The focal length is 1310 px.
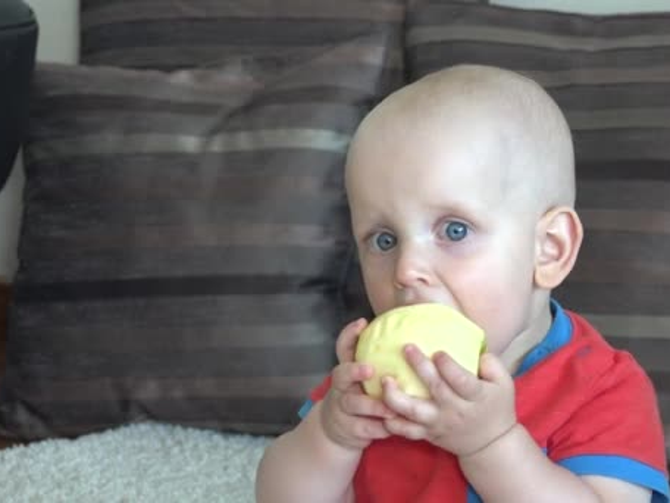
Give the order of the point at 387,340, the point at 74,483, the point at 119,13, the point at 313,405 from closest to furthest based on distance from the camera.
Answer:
1. the point at 387,340
2. the point at 313,405
3. the point at 74,483
4. the point at 119,13

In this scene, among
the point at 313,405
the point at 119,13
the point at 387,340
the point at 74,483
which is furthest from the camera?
the point at 119,13

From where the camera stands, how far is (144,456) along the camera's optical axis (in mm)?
1645

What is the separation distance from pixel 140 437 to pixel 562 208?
870 mm

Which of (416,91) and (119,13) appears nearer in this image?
(416,91)

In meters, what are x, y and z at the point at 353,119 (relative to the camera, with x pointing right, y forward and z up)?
(0.02, 1.70, 0.17)

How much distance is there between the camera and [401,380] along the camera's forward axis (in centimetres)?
87

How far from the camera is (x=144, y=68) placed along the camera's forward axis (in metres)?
1.93

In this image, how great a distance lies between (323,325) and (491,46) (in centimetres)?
42

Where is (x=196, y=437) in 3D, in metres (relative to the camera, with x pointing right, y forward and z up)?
(-0.18, 1.69, -0.24)

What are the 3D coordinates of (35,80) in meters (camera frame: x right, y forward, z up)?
(-0.42, 1.85, 0.24)

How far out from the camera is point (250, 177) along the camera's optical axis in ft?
5.50

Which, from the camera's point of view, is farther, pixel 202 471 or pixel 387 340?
pixel 202 471

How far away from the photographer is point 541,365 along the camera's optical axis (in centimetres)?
101

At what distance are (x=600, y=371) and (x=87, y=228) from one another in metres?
0.92

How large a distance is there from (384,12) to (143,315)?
1.78ft

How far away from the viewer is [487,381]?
2.85 ft

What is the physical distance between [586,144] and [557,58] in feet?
0.46

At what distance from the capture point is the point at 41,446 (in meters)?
1.70

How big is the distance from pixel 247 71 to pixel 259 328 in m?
0.38

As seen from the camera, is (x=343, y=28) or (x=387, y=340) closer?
(x=387, y=340)

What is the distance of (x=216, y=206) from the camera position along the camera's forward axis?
5.50 feet

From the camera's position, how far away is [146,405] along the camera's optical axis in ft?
5.59
